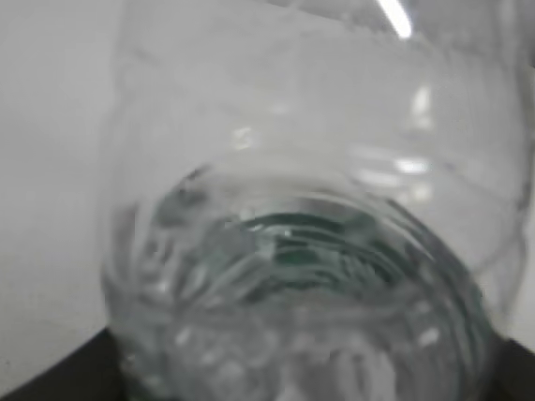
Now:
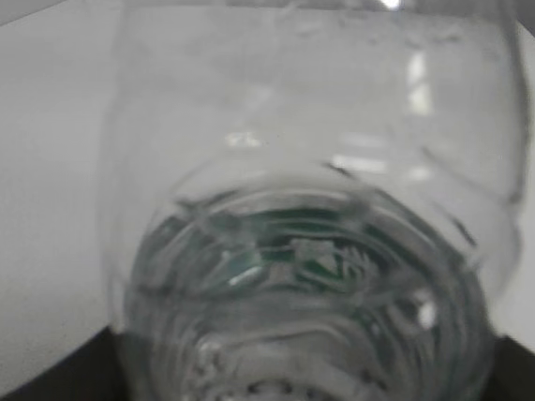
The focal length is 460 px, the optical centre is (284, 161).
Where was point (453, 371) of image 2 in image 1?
on the gripper
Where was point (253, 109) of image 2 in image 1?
[276, 108]
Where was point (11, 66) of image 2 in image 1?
[43, 18]
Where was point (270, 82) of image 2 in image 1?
[295, 86]
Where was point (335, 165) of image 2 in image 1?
[349, 179]
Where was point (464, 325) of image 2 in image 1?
on the gripper
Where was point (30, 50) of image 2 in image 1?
[63, 6]
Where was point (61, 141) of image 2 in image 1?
[85, 103]
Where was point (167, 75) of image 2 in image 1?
[195, 58]
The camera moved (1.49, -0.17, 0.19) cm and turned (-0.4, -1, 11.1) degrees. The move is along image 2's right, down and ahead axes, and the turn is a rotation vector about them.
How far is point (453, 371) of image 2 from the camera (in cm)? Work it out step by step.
Same point in image 1: it moves with the camera, so can't triangulate
Depth ≈ 8.2 cm
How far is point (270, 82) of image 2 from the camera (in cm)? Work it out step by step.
Same point in image 1: (295, 86)
Lens distortion: small
Corrected for the turn = (295, 86) rotated by (0.4, 1, -11.1) degrees = (288, 81)
Parallax in x = 288 - 270 = 18 px
Pixels from centre = 288 - 284 = 4 px
Depth = (focal length × move right - pixels from centre × move ahead) / parallax = (460 × 1.49 - 4 × 0.19) / 18 = (685.4 - 0.76) / 18 = 684.64 / 18 = 38.0 cm
